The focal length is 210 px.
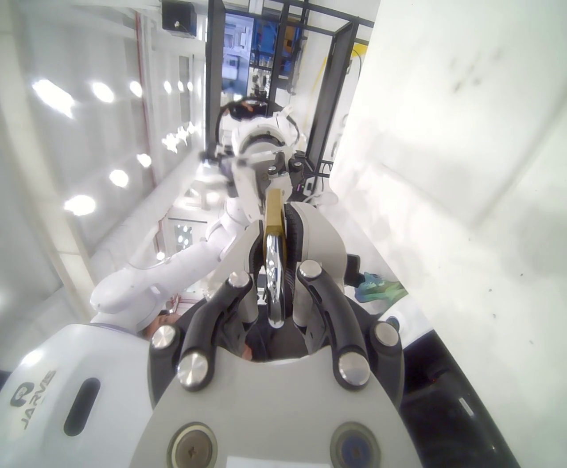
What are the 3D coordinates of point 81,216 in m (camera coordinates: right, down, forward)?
(-3.633, -0.177, 3.773)

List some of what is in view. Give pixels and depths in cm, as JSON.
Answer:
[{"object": "brass lock", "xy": [273, 209], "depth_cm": 11.6}]

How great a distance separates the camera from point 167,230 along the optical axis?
554.8 cm

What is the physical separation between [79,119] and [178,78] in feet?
8.286

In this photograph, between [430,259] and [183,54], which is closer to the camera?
[430,259]

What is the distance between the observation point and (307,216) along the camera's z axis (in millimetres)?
114

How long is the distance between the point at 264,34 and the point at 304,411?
446.4cm

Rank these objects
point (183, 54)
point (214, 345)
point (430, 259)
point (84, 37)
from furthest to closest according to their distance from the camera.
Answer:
1. point (183, 54)
2. point (84, 37)
3. point (430, 259)
4. point (214, 345)

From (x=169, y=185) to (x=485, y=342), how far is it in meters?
6.263

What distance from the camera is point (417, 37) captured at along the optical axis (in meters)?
0.279

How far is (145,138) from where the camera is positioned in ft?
16.353

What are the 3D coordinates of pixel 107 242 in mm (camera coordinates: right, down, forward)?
(-3578, 348, 4346)

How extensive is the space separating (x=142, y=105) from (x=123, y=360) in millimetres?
6012

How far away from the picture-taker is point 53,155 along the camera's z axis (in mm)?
3153

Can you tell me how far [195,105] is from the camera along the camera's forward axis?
557.6 cm

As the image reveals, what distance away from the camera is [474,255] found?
0.633 ft

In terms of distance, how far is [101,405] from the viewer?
25.6 cm

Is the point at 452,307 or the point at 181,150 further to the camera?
the point at 181,150
